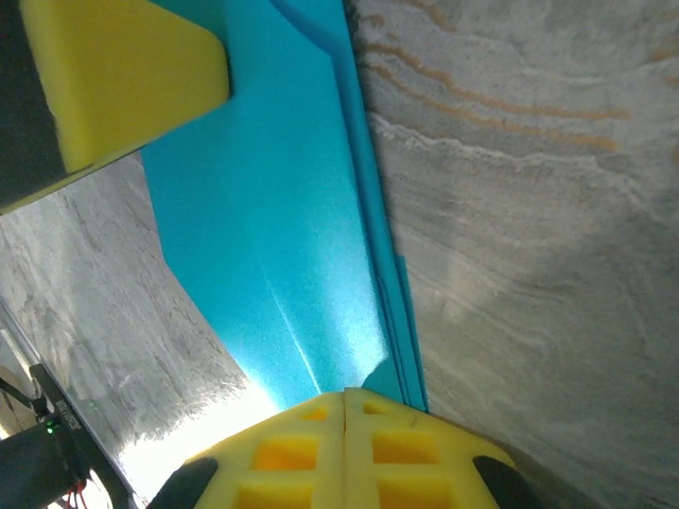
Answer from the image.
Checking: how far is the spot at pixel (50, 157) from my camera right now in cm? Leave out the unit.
7.3
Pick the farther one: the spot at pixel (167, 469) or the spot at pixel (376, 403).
spot at pixel (167, 469)
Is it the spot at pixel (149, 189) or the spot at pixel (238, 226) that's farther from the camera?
spot at pixel (149, 189)
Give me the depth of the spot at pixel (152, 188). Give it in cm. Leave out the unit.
13.8
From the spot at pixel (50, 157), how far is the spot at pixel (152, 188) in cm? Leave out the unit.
6.7
